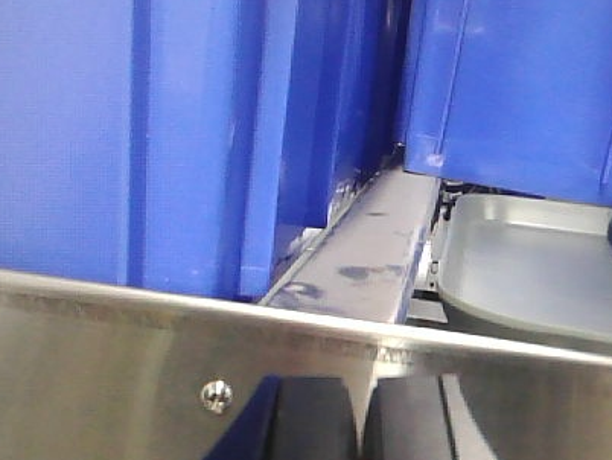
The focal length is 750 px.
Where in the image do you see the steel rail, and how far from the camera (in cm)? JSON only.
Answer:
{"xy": [63, 361], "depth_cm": 22.0}

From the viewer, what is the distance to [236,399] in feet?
0.708

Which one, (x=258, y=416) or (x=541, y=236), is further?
(x=541, y=236)

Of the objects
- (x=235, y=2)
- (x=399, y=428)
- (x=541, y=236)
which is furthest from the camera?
(x=541, y=236)

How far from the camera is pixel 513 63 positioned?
0.440 metres

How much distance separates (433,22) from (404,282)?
0.243 m

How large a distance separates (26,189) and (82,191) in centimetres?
1.8

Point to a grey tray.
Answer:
(533, 276)

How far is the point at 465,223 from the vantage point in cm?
43.4

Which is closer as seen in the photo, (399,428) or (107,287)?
(399,428)

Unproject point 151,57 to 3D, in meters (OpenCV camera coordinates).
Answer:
(-0.044, -0.049, 0.216)

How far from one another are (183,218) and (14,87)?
0.060 metres

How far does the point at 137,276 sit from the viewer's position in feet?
0.755

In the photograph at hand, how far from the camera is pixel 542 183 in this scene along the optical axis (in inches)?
17.90

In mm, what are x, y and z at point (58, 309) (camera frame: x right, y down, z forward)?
(-69, 22, 218)

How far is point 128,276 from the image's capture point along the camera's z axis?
0.743 feet

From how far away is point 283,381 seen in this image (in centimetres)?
10.7

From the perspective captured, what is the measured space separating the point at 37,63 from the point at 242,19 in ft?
0.195

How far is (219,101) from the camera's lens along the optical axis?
21.6cm
